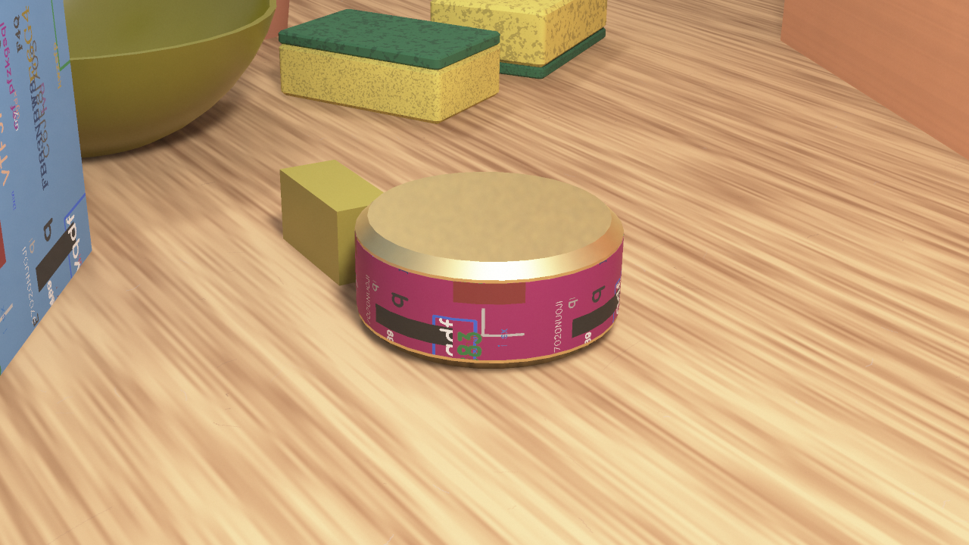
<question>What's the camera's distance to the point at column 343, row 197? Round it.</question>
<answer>45 cm</answer>
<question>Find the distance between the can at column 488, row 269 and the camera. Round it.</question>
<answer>38 cm</answer>
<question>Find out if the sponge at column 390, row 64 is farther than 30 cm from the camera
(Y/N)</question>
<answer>Y</answer>
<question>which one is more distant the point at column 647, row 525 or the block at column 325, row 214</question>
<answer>The block at column 325, row 214</answer>
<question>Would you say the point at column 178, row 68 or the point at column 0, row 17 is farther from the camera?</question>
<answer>The point at column 178, row 68</answer>
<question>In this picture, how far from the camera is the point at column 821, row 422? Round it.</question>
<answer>37 cm</answer>
